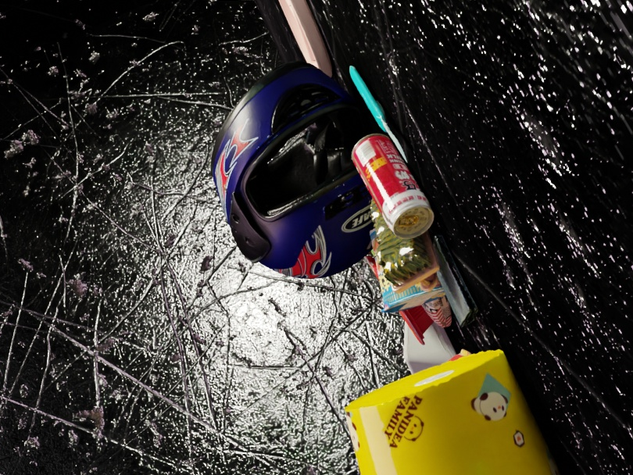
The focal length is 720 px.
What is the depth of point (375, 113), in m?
0.807
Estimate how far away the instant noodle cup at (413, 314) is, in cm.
131.4
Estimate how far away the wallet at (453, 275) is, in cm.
85.7
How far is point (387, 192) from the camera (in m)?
0.799
